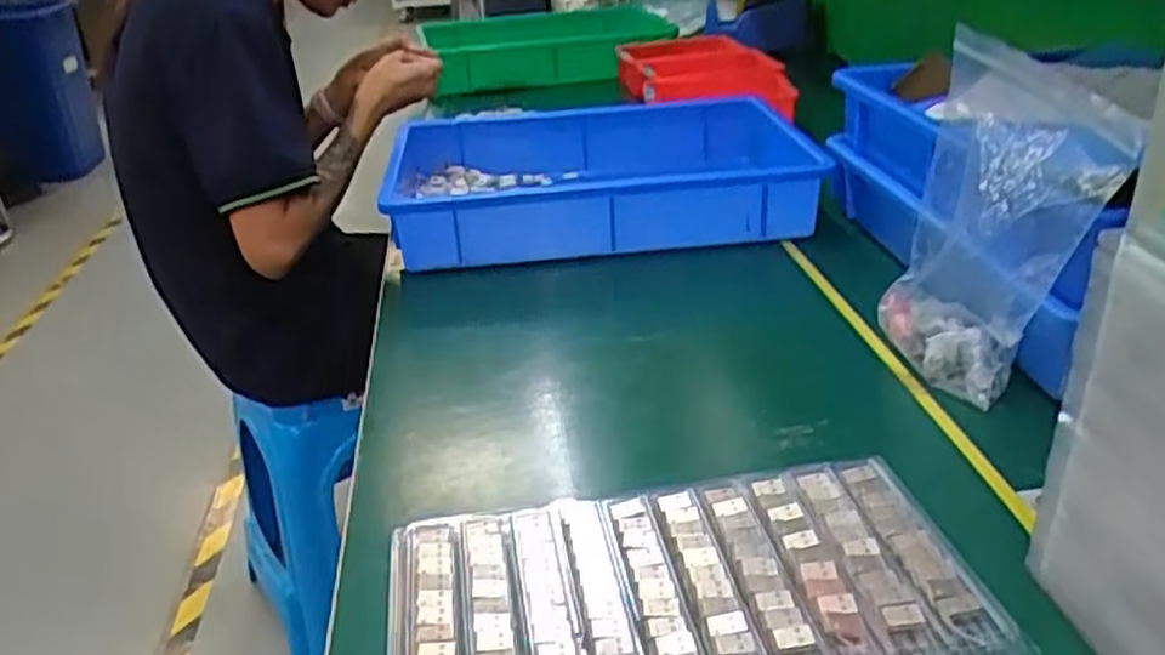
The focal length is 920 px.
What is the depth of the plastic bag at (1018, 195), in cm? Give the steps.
Edge pixels: (1065, 62), (979, 409)
True size ≈ 24.0 cm
Apparent size = √((1065 − 979)² + (409 − 62)²) = 357 px
Depth = focal length × true size / apparent size = 920 × 24.0 / 357 = 61.8 cm
